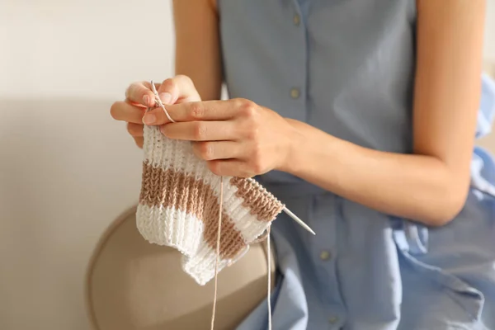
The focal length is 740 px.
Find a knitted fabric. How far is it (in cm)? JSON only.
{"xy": [197, 206], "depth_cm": 73.5}
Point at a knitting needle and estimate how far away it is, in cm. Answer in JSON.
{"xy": [171, 120], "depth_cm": 68.3}
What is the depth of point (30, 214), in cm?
103.6
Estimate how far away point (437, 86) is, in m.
0.780
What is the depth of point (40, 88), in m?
1.035
